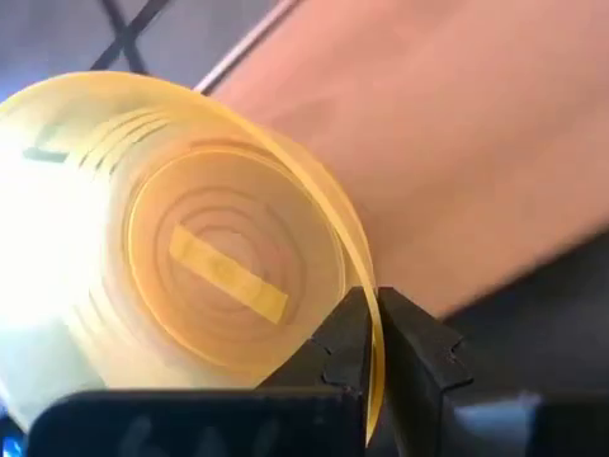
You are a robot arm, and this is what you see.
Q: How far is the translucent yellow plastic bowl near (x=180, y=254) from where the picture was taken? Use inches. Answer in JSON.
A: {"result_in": 6.0}
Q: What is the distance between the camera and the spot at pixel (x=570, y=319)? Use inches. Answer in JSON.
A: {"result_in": 8.7}
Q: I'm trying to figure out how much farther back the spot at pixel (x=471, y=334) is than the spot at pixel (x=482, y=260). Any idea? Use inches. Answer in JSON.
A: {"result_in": 1.9}
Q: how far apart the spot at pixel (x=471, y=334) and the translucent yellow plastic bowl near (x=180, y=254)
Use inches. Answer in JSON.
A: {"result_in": 7.3}
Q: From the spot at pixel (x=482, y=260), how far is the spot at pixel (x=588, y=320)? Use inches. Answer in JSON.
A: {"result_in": 3.1}
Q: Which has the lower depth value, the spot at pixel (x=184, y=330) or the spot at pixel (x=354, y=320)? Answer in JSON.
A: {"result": "spot at pixel (x=354, y=320)"}
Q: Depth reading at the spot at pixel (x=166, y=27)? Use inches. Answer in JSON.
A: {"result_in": 58.2}
